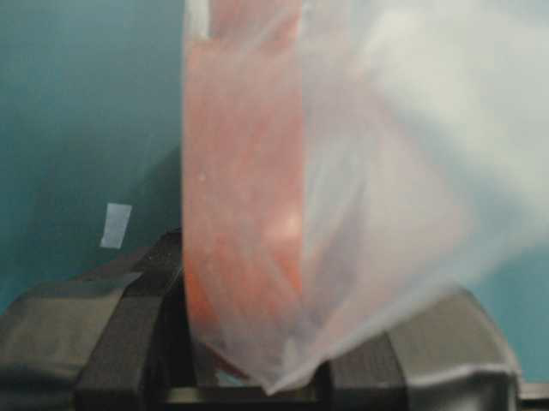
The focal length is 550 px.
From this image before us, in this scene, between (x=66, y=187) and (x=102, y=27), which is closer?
(x=66, y=187)

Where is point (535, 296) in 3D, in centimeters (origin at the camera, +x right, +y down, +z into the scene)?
(10.1, 3.6, 20.3)

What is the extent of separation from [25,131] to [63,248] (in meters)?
0.053

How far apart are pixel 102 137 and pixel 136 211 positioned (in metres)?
0.035

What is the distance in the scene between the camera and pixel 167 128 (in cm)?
22.1

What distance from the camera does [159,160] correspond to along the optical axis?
0.214 metres

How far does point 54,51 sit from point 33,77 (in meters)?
0.015

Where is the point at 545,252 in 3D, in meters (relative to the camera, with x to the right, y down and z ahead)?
(0.110, 0.020, 0.212)

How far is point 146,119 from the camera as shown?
0.727ft

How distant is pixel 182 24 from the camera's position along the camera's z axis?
0.244 m

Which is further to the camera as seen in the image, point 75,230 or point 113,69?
point 113,69

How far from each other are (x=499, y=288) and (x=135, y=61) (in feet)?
0.568

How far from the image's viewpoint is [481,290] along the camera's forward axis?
0.667 ft

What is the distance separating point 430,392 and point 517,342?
149 millimetres

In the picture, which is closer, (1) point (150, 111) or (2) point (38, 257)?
(2) point (38, 257)

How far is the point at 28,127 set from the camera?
0.703ft

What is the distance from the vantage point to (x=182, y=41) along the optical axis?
0.231 meters

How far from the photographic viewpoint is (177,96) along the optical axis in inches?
8.99

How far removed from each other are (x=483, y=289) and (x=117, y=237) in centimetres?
13.7

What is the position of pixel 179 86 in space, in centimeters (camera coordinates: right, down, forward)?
(-3.6, -4.8, 23.0)

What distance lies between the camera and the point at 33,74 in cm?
22.5
